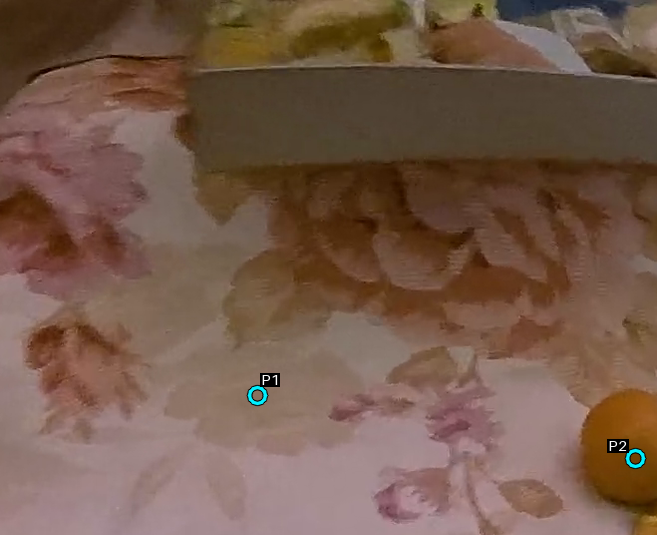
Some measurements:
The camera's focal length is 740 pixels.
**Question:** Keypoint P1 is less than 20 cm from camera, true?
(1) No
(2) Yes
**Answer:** (1)

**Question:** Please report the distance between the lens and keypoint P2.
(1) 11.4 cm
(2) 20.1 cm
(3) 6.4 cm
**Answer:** (2)

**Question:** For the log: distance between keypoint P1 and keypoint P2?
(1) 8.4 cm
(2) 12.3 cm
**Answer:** (2)

